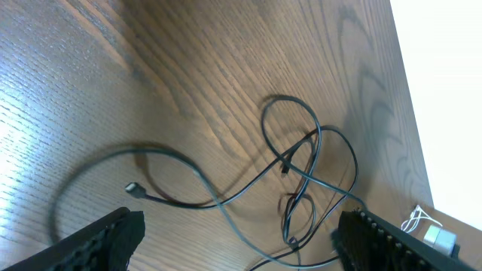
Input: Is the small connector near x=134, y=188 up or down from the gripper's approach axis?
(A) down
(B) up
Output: A
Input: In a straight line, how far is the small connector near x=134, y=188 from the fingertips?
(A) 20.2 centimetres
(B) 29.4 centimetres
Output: A
